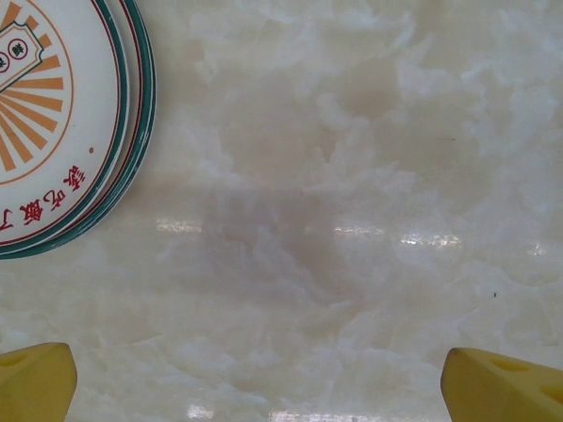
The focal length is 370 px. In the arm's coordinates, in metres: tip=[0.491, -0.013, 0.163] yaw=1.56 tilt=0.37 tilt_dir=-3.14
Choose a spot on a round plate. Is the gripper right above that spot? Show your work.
Round plate: at (33, 204)
Going straight down, the gripper lands at: (258, 263)
Gap right in the image ~ -0.130 m
Gap up in the image ~ 0.038 m
Image right, in the arm's axes = (cos(yaw), sin(yaw)) = (cos(1.56), sin(1.56)) = (0.011, 1.000)
Image up, in the arm's axes = (-sin(yaw), cos(yaw)) = (-1.000, 0.011)
Move = gap right * image right + gap up * image up = -0.130 * (0.011, 1.000) + 0.038 * (-1.000, 0.011) = (-0.039, -0.130) m
New position = tip + move = (0.491, -0.013) + (-0.039, -0.130) = (0.452, -0.143) m
Distance to move = sqrt((-0.039)**2 + (-0.130)**2) = 0.136 m
Lined up (within 0.02 m)? 0.136 >= 0.02, so no
